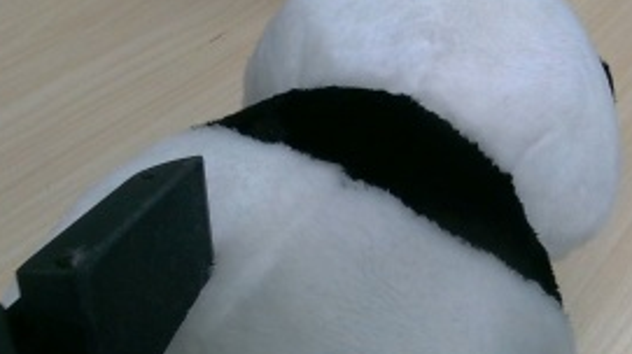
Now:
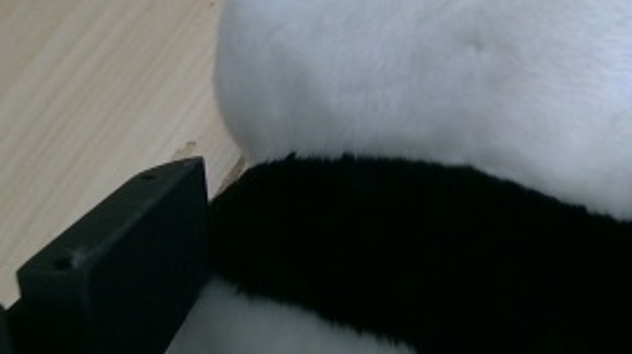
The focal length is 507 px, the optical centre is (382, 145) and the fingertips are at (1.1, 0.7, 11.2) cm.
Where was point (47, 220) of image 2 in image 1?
[48, 174]
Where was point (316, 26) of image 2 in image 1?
[337, 14]
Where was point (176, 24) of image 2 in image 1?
[215, 63]
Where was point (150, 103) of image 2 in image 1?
[174, 110]
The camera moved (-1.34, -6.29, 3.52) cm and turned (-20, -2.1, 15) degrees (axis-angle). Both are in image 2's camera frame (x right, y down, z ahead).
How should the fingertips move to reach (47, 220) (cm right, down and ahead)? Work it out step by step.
Same point in image 1: (48, 174)
Lens distortion: small
Without the rotation = (48, 174) rotated by (20, 2.1, -15) degrees = (66, 81)
Disparity in y = 81 - 220 = -139 px
Pixels from centre = 81 - 145 = -64 px
Depth = (focal length · move down - pixels from centre · move ahead) / disparity = (507 · (-6.29) - (-64) · 3.52) / (-139) = (-3189.03 - (-225.28)) / (-139) = -2963.75 / (-139) = 21.3 cm
Right of the camera = (x - centre x) · depth / focal length = (47 - 382) · 21.3 / 507 = -14.1 cm
Down from the camera = (y - centre y) · depth / focal length = (220 - 145) · 21.3 / 507 = 3.2 cm
From the fingertips = (right, down, depth) - fingertips = (-14.1, 3.2, 21.3) - (1.1, 0.7, 11.2) = (-15.2, 2.5, 10.1) cm
Would the fingertips close on that exact spot? no
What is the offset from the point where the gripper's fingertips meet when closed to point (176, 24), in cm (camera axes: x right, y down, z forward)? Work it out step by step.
Same point in image 1: (215, 63)
Lens distortion: small
Without the rotation = (215, 63) rotated by (20, 2.1, -15) degrees = (177, -82)
Disparity in y = -82 - 24 = -106 px
Pixels from centre = -82 - 145 = -227 px
Depth = (focal length · move down - pixels from centre · move ahead) / disparity = (507 · (-6.29) - (-227) · 3.52) / (-106) = (-3189.03 - (-799.04)) / (-106) = -2389.99 / (-106) = 22.5 cm
Right of the camera = (x - centre x) · depth / focal length = (176 - 382) · 22.5 / 507 = -9.1 cm
Down from the camera = (y - centre y) · depth / focal length = (24 - 145) · 22.5 / 507 = -5.4 cm
From the fingertips = (right, down, depth) - fingertips = (-9.1, -5.4, 22.5) - (1.1, 0.7, 11.2) = (-10.2, -6.1, 11.3) cm
Would the fingertips close on that exact spot? no
